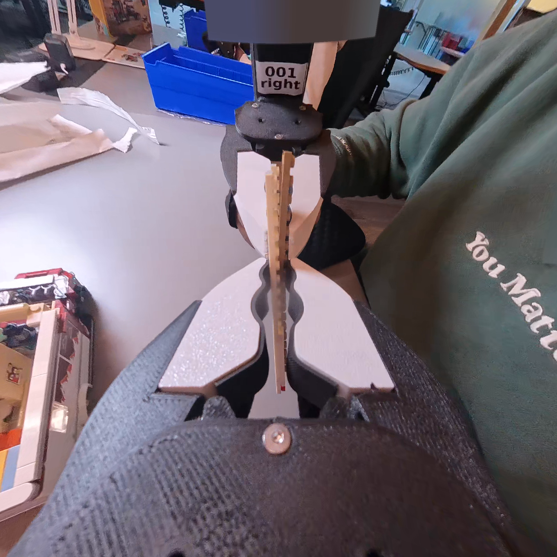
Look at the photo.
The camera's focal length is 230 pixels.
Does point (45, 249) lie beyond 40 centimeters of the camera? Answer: No.
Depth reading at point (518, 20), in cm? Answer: 300 centimeters.
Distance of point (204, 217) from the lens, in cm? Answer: 36 centimeters.
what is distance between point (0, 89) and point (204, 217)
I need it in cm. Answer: 29 centimeters.
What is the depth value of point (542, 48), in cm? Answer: 21 centimeters.
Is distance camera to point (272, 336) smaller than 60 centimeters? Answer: Yes.
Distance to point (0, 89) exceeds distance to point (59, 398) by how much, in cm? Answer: 14 centimeters.
